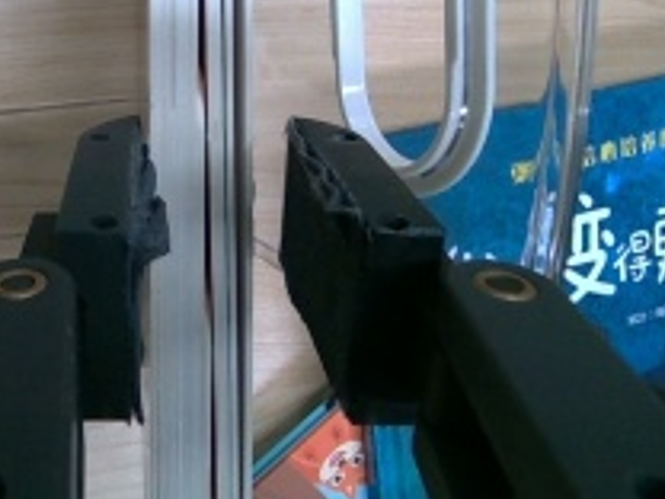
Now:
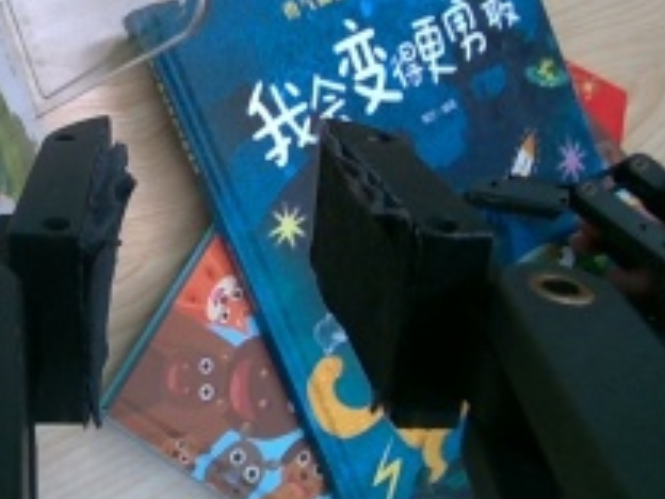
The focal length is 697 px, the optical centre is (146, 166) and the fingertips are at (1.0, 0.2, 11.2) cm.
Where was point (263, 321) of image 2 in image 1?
[376, 495]
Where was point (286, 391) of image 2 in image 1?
out of view
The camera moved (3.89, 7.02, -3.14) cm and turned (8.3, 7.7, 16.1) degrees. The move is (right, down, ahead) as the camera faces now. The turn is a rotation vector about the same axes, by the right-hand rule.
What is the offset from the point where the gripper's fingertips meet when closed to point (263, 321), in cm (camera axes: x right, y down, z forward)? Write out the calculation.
In image 1: (376, 495)
Lens distortion: small
With the camera's turn undone = (376, 495) rotated by (-8.3, -7.7, -16.1) degrees = (388, 540)
Shift in y = 540 − 321 = 219 px
Pixels from centre = 540 − 166 = 374 px
Depth = (focal length × move down − pixels from centre × move ahead) / shift = (697 × 7.02 − 374 × (-3.14)) / 219 = (4892.94 − (-1174.36)) / 219 = 6067.3 / 219 = 27.7 cm
Right of the camera = (x − centre x) × depth / focal length = (263 − 146) × 27.7 / 697 = 4.6 cm
Down from the camera = (y − centre y) × depth / focal length = (321 − 166) × 27.7 / 697 = 6.2 cm
From the fingertips = (right, down, depth) − fingertips = (4.6, 6.2, 27.7) − (1.0, 0.2, 11.2) = (3.6, 6.0, 16.5) cm
Is that point where the fingertips would close? no
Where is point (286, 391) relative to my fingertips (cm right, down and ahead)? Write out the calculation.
In image 1: out of view, so can't triangulate
Depth by eye ≈ 27.8 cm
Right of the camera = (x − centre x) × depth / focal length = (286 − 146) × 27.8 / 697 = 5.6 cm
Down from the camera = (y − centre y) × depth / focal length = (391 − 166) × 27.8 / 697 = 9.0 cm
From the fingertips = (right, down, depth) − fingertips = (5.6, 9.0, 27.8) − (1.0, 0.2, 11.2) = (4.6, 8.8, 16.6) cm
Is that point where the fingertips would close? no
